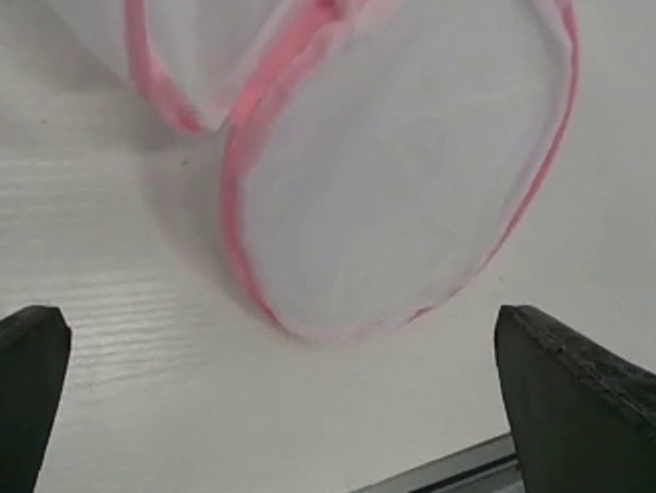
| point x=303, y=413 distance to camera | 30.7 cm |
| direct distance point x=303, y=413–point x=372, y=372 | 3.7 cm |
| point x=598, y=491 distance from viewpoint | 10.2 cm |
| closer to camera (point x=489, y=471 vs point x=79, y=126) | point x=79, y=126 |
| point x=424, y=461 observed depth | 35.4 cm |
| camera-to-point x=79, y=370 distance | 24.5 cm |
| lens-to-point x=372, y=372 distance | 32.8 cm |
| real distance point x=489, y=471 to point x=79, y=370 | 22.2 cm |
